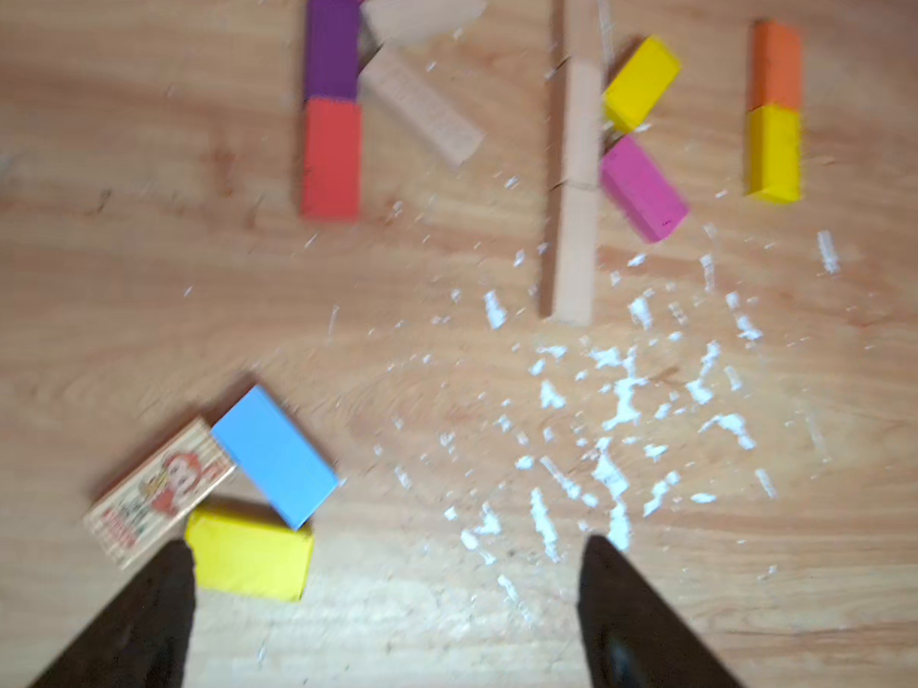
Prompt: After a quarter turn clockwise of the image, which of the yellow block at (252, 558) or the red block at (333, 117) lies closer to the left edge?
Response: the yellow block

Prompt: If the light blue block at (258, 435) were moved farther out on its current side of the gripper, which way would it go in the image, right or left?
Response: left

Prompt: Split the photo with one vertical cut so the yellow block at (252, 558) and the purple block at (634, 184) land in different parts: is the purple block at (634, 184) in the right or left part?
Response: right

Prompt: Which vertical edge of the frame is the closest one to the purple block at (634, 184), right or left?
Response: right

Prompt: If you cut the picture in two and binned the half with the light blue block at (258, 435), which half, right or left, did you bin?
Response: left

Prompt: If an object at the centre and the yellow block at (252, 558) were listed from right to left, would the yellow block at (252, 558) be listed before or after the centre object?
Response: after

